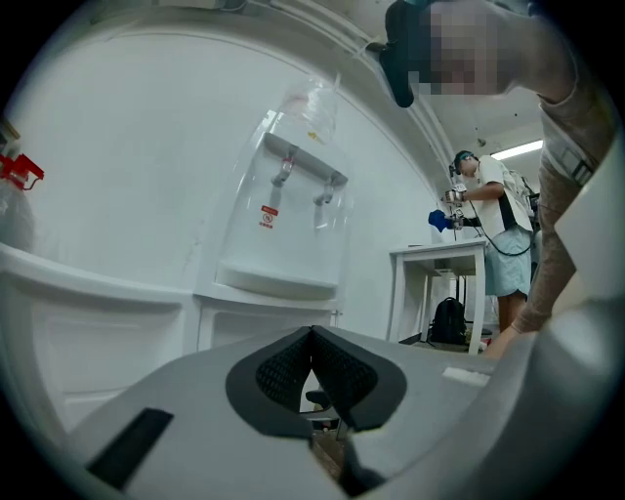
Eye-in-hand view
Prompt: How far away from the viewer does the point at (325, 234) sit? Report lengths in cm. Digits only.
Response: 36.1

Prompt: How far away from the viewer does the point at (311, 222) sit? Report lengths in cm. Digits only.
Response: 34.6

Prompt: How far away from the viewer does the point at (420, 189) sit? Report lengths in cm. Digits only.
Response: 177.5

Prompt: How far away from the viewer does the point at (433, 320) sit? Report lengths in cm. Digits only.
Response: 141.3

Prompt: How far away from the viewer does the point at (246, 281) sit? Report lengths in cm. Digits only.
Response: 21.1

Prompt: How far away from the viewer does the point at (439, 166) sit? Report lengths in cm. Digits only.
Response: 214.0

